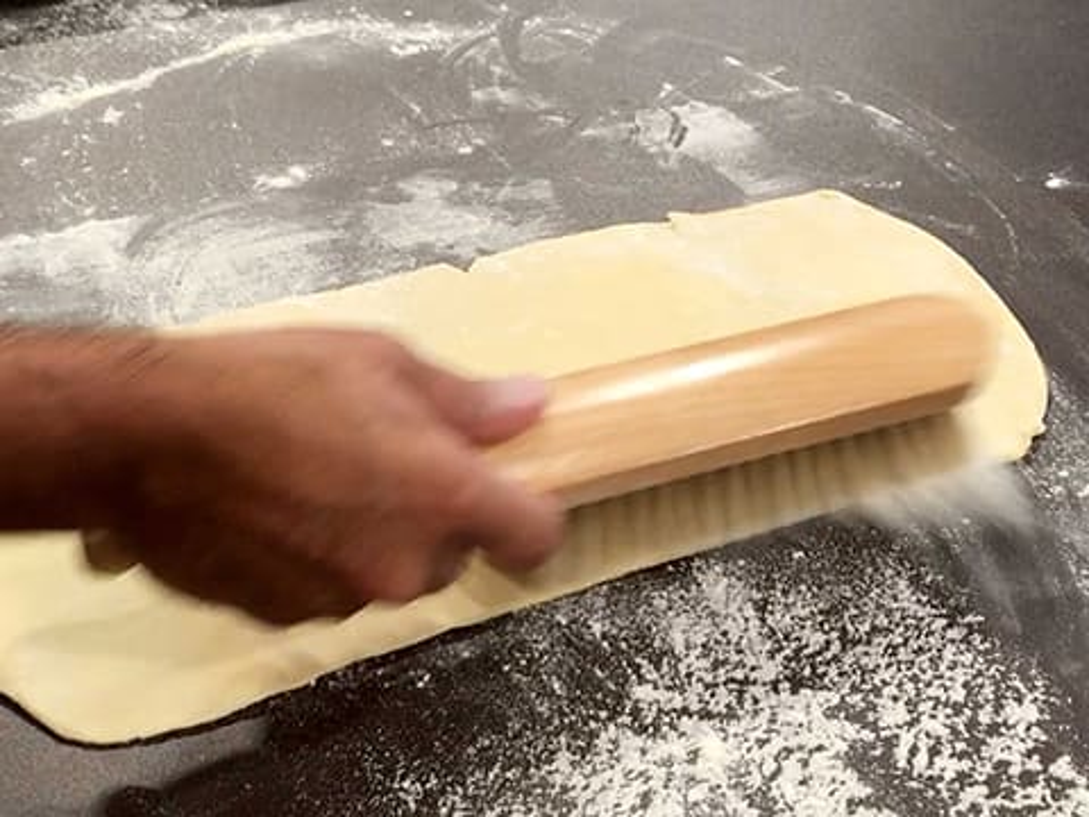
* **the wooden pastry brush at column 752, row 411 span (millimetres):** 250
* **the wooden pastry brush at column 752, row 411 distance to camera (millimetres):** 671
